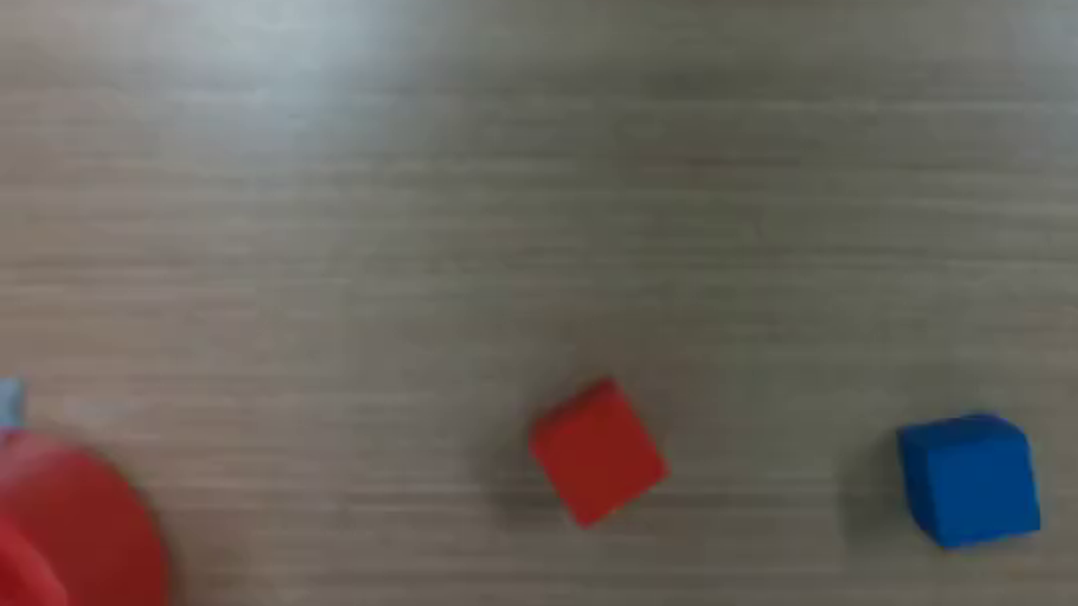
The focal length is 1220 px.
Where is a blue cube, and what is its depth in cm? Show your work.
Position in the image: (967, 467)
Endpoints: (906, 492), (1030, 469)
Apparent size = sqrt((1030 - 906)^2 + (492 - 469)^2) = 126 px
Physical size ≈ 3.3 cm
Depth = focal length * physical size / apparent size = 1220 * 3.3 / 126 = 32.0 cm
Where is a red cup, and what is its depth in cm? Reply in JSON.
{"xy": [83, 551], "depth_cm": 26.1}
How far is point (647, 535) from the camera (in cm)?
32.4
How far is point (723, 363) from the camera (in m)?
0.323
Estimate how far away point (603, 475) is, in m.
0.296
